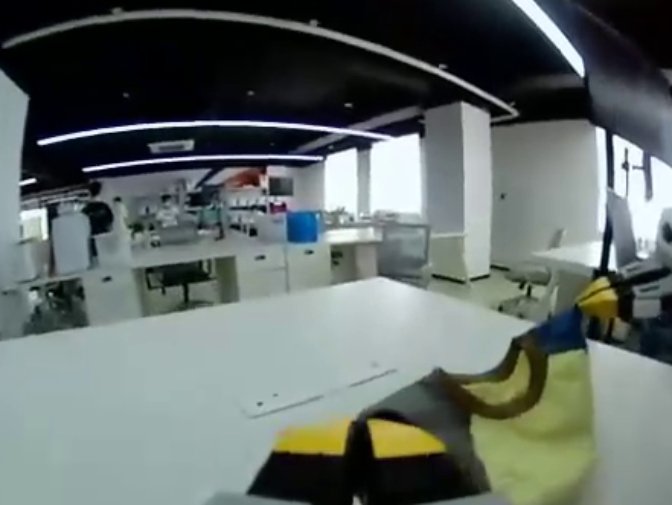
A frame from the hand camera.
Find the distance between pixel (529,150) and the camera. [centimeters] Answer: Around 443.6 cm.
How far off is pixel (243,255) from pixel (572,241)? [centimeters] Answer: Around 454.3 cm.
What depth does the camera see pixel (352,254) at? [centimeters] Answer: Around 337.5 cm.
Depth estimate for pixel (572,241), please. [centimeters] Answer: Around 392.3 cm.
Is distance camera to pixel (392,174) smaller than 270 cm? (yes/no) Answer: No.
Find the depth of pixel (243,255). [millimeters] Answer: Around 2364 mm.
